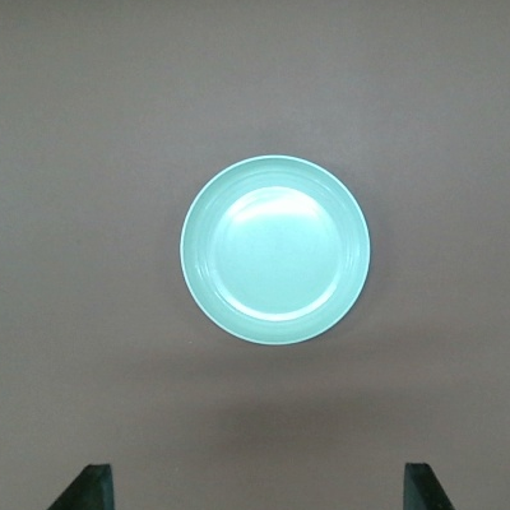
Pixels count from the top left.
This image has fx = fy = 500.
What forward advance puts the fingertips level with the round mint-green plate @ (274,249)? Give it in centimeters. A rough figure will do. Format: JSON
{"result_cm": 38}

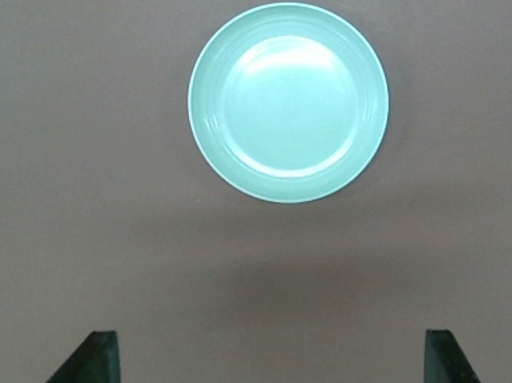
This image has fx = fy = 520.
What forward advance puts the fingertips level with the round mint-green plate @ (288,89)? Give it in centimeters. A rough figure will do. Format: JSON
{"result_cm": 37}

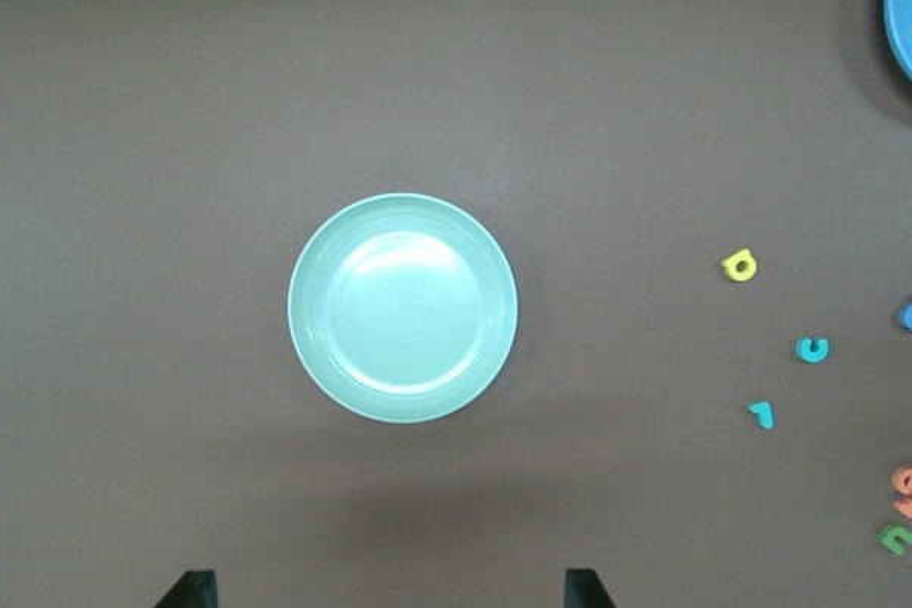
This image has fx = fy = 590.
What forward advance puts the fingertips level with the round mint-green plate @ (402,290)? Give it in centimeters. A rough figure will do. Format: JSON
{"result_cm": 37}

